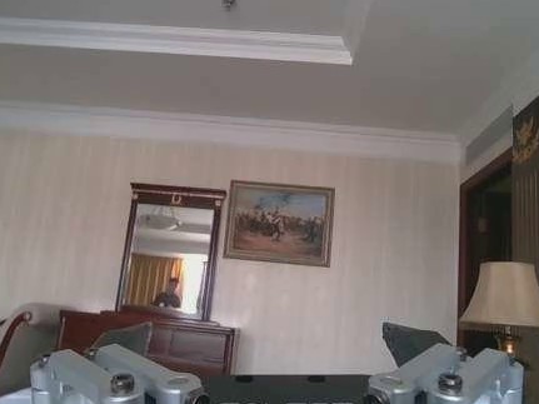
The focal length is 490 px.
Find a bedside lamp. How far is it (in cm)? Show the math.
Pixel: (507, 304)
Edges: (483, 263), (517, 346)
Apparent span = sqrt((517 - 483)^2 + (346 - 263)^2) = 90 px
Actual span ≈ 39.1 cm
Distance from the camera = focal length * actual span / apparent span = 490 * 39.1 / 90 = 212.9 cm
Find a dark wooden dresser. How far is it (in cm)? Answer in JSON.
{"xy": [188, 344], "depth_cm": 302.6}
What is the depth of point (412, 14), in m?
2.352
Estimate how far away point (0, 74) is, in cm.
338.7
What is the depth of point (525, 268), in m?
2.174
